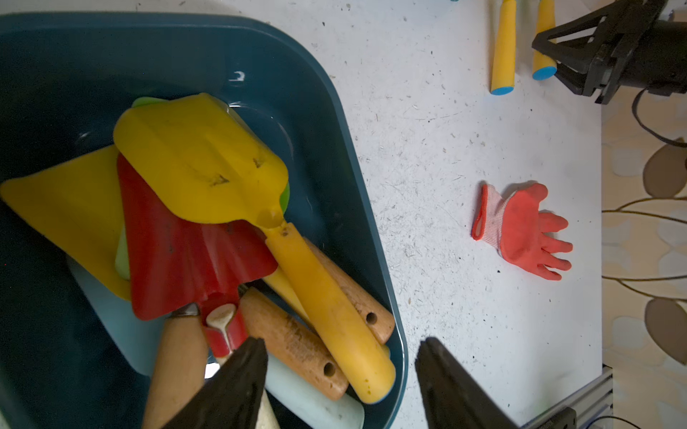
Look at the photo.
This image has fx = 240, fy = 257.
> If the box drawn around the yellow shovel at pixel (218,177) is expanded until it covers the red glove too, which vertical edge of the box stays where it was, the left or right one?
left
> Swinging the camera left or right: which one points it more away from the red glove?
left
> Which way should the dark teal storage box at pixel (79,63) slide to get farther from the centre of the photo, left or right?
left
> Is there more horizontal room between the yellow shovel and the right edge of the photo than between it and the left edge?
yes
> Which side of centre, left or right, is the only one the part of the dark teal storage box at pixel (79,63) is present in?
left
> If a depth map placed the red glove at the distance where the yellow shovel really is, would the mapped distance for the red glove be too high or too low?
too low
